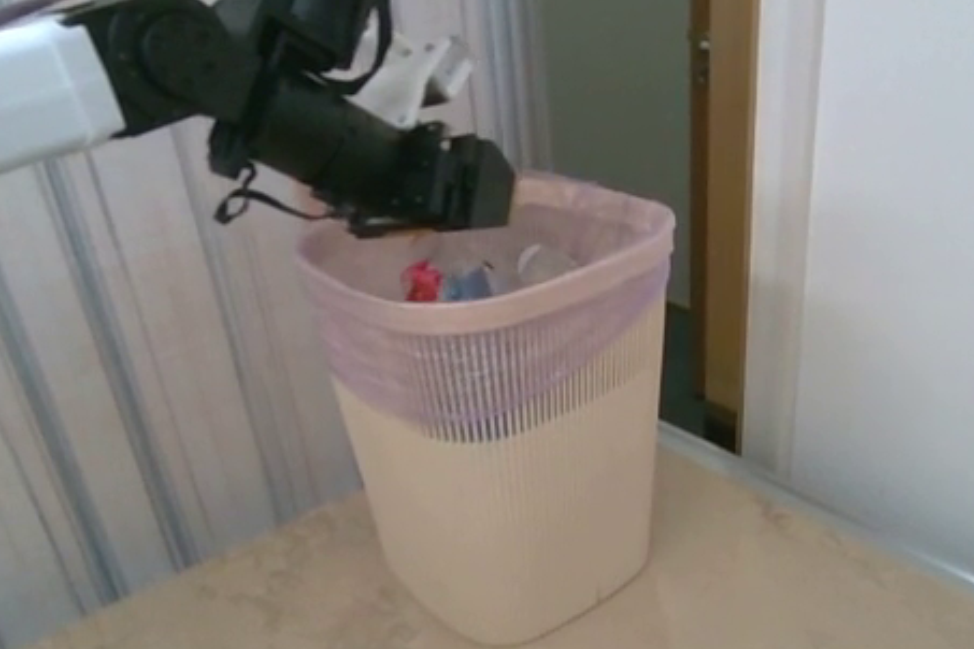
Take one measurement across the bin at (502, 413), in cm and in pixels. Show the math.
Actual size ~ 23.3 cm
Edges: (352, 449), (658, 378)
Apparent size = sqrt((658 - 352)**2 + (449 - 378)**2) = 314 px
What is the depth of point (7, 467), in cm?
74.5
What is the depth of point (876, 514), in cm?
83.3
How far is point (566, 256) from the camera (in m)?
0.723
